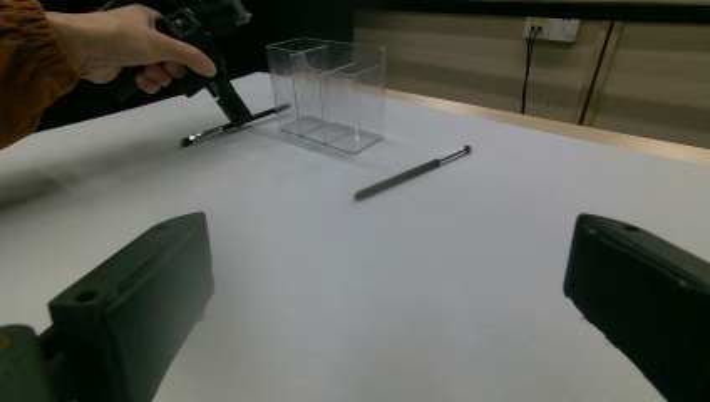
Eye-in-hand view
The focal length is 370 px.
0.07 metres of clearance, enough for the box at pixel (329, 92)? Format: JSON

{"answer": false}

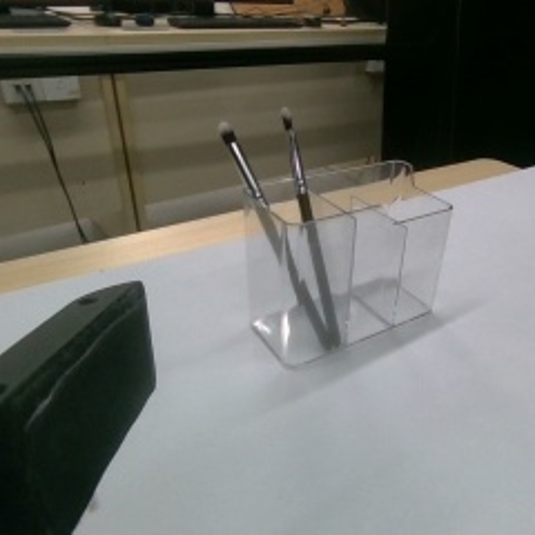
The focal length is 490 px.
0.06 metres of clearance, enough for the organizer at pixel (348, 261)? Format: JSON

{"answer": false}

